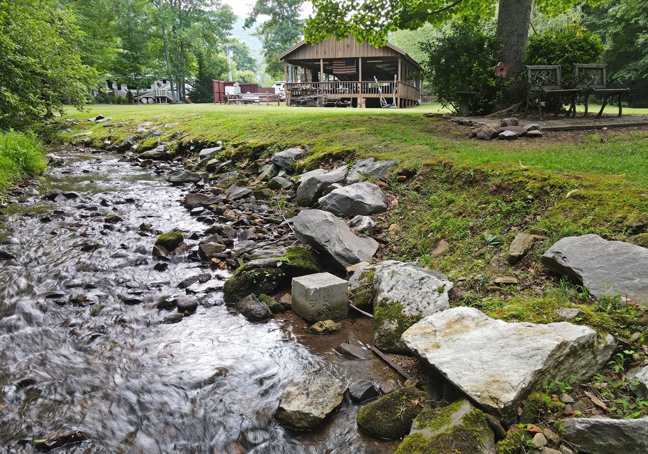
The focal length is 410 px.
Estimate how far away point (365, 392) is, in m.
3.305
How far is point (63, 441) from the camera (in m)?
2.836
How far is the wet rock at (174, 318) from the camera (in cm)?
449.6
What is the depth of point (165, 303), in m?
4.715
